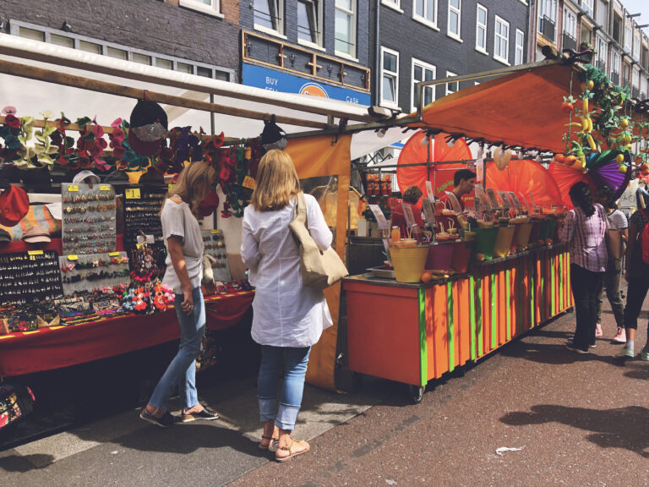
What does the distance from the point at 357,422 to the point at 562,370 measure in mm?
2251

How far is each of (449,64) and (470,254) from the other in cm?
1474

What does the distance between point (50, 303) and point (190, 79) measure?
6.08 feet

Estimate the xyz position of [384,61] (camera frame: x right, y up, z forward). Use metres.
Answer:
(1.69, 5.17, 15.09)

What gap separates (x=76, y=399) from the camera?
3.72 metres

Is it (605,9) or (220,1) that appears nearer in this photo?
(220,1)

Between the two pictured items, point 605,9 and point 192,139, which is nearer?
point 192,139

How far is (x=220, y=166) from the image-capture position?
15.5 ft

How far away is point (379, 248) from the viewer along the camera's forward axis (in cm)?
539

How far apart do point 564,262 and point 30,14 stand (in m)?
8.36

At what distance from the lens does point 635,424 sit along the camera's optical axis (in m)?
3.71

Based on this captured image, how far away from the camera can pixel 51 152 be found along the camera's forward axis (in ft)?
12.2

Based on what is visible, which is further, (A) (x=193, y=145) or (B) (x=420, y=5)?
(B) (x=420, y=5)

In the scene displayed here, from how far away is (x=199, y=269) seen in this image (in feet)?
11.7

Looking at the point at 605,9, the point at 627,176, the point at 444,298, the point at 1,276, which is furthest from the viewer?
the point at 605,9

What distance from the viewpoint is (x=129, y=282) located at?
423 cm

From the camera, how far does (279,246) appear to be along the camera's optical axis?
121 inches

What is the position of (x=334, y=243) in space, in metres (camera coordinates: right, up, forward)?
(0.08, 0.00, 4.39)

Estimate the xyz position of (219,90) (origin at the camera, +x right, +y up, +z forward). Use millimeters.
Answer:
(-736, 1067, 3721)

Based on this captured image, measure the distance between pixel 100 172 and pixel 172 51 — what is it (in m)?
5.01

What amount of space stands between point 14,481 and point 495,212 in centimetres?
452

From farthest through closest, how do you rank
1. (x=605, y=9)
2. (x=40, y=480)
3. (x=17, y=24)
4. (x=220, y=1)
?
(x=605, y=9)
(x=220, y=1)
(x=17, y=24)
(x=40, y=480)

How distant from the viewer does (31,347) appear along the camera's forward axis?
336 cm
